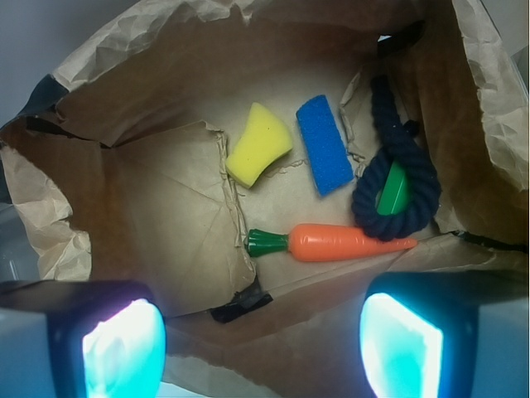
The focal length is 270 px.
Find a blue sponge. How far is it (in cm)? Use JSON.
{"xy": [324, 146], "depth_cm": 20.0}
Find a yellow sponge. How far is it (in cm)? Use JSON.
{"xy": [259, 146], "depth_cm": 19.5}
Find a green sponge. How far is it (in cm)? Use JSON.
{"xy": [392, 191], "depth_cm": 19.4}
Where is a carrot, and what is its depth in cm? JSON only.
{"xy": [332, 243], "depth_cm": 20.2}
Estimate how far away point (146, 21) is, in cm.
12.3
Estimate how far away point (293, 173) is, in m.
0.224
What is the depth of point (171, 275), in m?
0.225
